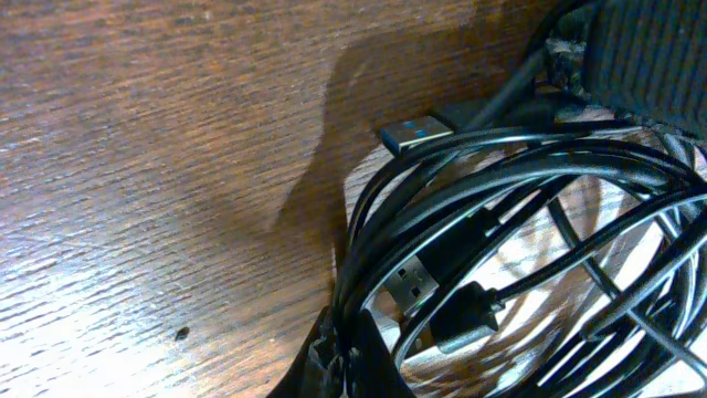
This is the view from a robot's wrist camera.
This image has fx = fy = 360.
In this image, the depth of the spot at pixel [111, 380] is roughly 8.9 cm.
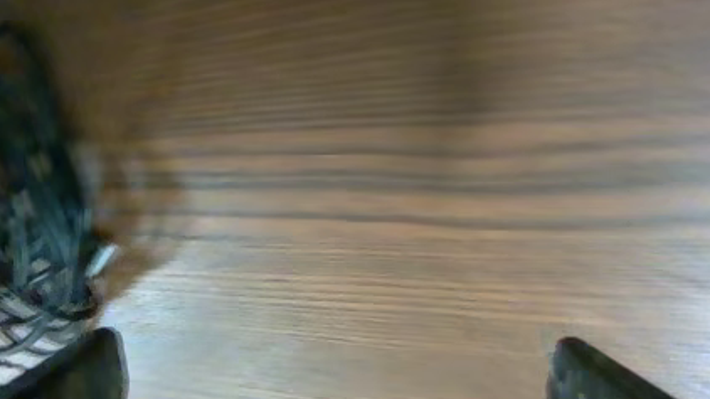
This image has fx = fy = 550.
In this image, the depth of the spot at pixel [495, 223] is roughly 14.4 cm.
